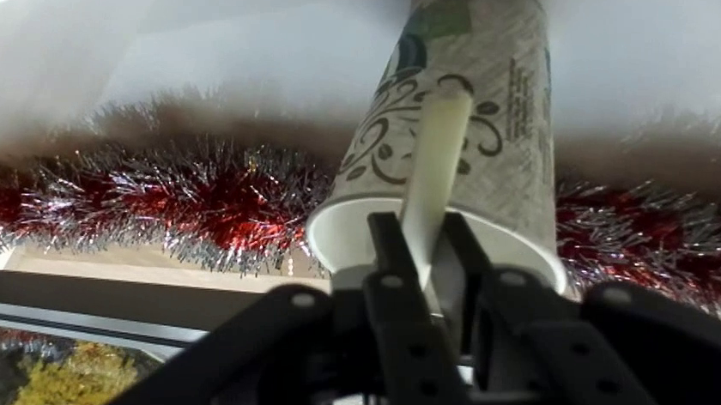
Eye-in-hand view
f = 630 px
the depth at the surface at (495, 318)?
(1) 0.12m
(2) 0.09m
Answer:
(1)
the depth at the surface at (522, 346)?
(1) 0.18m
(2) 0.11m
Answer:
(2)
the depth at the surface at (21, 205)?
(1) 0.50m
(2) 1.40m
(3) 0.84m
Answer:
(1)
